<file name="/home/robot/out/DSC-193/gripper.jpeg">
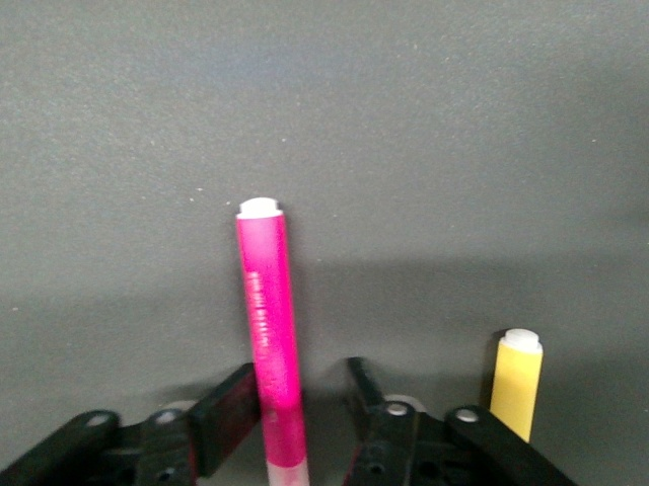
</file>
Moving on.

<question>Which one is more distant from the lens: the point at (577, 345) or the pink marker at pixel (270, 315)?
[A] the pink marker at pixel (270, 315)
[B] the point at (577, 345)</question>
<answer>B</answer>
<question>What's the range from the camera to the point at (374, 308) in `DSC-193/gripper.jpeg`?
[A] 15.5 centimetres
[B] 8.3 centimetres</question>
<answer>A</answer>
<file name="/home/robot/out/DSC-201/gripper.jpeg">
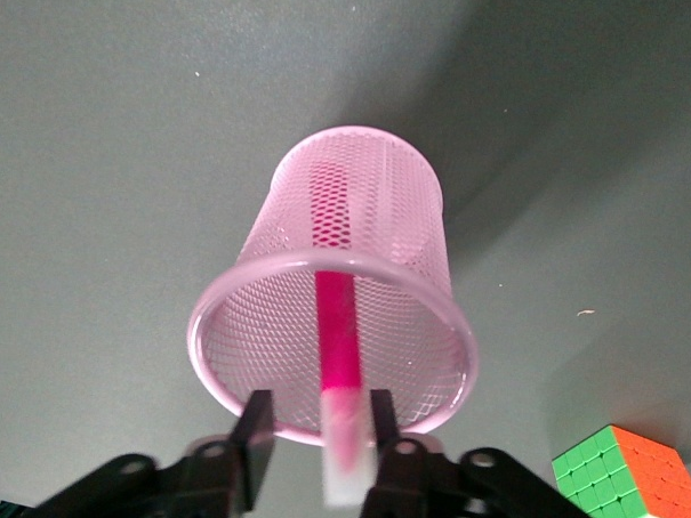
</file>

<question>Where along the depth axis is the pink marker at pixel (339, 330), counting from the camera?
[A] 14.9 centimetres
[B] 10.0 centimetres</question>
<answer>A</answer>
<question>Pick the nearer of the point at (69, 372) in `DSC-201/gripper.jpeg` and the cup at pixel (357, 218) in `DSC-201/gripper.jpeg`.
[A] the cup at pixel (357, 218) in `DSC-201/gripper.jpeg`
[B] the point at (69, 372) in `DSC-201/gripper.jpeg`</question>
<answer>A</answer>
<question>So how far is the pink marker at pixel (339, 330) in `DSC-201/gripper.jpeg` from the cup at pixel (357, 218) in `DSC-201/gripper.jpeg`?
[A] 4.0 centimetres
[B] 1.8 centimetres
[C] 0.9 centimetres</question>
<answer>A</answer>
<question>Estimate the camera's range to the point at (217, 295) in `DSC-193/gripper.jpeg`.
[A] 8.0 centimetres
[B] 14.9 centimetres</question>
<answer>B</answer>
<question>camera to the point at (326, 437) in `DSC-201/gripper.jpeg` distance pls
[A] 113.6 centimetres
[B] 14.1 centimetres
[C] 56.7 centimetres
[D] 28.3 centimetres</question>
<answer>B</answer>
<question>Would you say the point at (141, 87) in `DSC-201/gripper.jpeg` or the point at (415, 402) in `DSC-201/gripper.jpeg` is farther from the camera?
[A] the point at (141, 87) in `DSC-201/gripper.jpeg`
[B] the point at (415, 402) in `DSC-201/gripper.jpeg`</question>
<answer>A</answer>
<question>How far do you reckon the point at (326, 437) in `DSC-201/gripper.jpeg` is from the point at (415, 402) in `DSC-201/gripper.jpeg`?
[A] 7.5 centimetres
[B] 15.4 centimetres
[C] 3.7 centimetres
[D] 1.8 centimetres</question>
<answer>C</answer>
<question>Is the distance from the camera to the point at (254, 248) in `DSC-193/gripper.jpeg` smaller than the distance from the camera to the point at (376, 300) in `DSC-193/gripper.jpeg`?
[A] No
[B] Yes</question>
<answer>B</answer>
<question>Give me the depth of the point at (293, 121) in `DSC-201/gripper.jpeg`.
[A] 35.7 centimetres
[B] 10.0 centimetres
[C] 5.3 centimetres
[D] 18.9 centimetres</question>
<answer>D</answer>
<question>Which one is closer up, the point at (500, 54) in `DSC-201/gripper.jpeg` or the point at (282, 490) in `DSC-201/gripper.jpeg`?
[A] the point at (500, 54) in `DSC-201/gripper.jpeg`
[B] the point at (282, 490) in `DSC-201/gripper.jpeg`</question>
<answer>A</answer>
